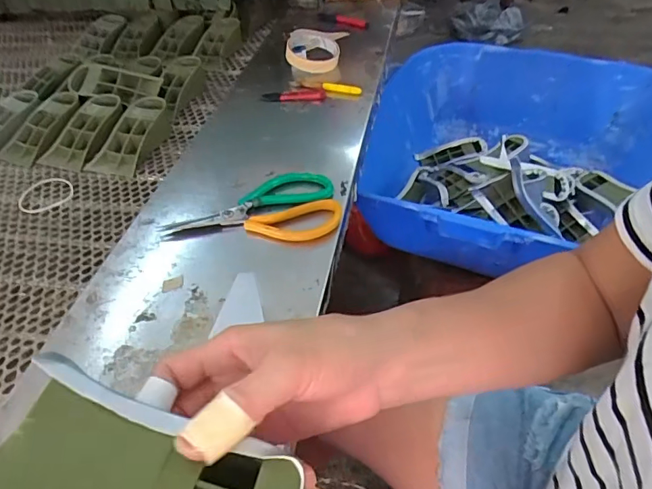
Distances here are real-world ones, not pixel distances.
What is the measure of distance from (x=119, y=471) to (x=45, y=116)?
2.166 feet

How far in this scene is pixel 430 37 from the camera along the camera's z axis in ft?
7.000

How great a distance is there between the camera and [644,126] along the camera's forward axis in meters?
0.893

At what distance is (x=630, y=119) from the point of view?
91.4 centimetres

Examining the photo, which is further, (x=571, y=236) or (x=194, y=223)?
(x=571, y=236)

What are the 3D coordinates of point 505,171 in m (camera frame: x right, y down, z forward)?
(0.292, -0.119, 0.772)

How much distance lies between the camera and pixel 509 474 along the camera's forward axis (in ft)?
1.411

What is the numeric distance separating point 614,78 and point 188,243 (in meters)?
0.899

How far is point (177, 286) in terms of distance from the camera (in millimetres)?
447

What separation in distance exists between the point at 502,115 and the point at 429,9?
138.1 centimetres

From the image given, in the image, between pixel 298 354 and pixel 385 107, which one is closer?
pixel 298 354

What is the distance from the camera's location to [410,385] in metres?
0.254

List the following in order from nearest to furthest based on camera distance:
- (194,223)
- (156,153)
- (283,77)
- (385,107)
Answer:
(194,223)
(156,153)
(283,77)
(385,107)

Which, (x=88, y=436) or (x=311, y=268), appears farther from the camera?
(x=311, y=268)

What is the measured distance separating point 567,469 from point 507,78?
0.902m

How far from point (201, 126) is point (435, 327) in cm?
56.3

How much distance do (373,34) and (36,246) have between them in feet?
2.210

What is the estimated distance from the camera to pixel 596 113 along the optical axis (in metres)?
0.955

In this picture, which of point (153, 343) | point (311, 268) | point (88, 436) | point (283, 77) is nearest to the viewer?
point (88, 436)

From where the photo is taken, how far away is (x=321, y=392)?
0.218m

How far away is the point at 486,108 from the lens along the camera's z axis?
103.8 cm

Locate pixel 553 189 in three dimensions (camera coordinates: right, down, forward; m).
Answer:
(0.370, -0.090, 0.775)

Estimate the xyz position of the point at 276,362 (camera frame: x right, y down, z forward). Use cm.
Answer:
(-2.2, 5.3, 20.9)
